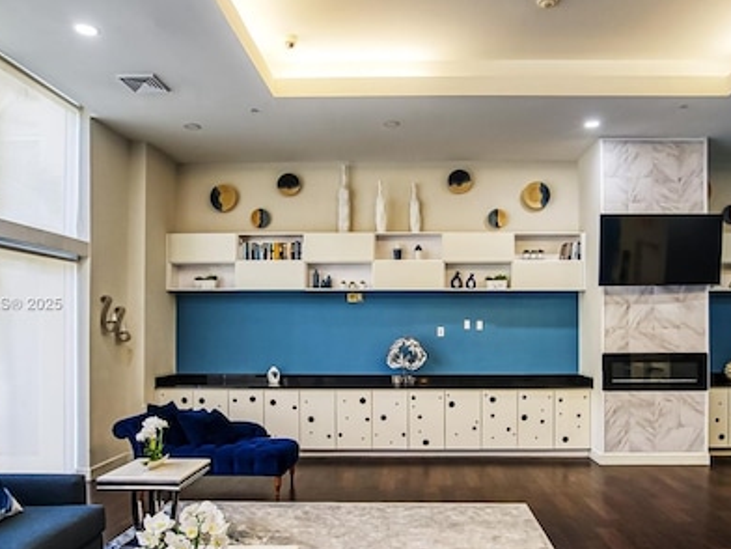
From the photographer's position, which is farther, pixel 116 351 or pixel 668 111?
pixel 116 351

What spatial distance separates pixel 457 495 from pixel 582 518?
41.9 inches

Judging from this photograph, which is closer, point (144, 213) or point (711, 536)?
point (711, 536)

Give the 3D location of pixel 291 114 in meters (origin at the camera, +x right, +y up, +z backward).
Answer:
(-0.64, 1.44, -5.28)

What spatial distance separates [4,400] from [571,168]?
19.7 ft

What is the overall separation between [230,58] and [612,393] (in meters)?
4.70

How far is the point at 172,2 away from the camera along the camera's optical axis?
140 inches

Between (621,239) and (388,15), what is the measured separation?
3194 millimetres

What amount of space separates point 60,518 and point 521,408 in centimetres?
436

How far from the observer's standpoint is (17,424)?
4707 millimetres

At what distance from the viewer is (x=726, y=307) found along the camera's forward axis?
6218 mm

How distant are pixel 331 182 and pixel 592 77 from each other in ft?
10.6

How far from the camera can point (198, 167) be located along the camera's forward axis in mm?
7059

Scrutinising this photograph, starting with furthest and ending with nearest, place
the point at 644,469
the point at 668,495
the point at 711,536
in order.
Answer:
the point at 644,469 > the point at 668,495 > the point at 711,536

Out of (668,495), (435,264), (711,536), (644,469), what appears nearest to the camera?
(711,536)

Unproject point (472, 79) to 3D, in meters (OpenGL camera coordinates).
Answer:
(0.92, 1.63, -4.73)

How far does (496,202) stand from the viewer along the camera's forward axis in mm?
6585

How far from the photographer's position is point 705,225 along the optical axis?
213 inches

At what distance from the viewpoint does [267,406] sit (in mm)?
6110

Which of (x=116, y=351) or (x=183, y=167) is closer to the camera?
(x=116, y=351)

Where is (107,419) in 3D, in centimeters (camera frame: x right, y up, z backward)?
(-246, -141, -557)

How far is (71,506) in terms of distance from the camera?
318 cm

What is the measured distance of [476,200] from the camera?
21.7 ft
